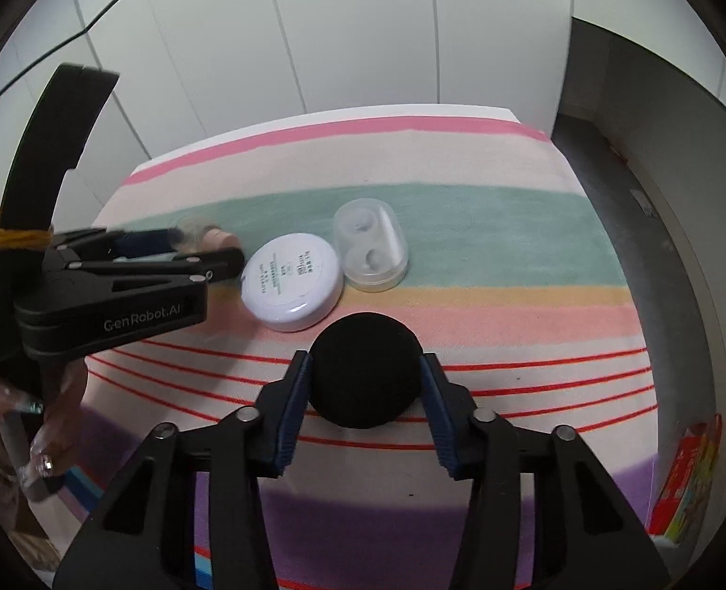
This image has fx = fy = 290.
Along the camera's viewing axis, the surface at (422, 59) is 0.66 m out.
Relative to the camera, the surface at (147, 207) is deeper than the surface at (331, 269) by 0.10 m.
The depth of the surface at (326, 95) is 0.81 m.
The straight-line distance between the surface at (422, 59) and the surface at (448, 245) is 0.86 m.
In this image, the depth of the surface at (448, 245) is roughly 0.16 m.
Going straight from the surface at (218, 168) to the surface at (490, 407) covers 0.31 m.
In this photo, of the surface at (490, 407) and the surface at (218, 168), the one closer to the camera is the surface at (490, 407).
